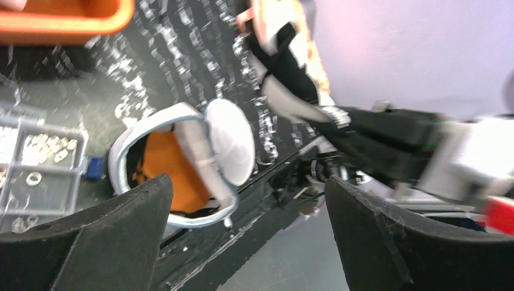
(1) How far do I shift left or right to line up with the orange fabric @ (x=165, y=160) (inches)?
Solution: left: 5.0in
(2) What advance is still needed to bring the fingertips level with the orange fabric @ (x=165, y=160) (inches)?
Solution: 6.1in
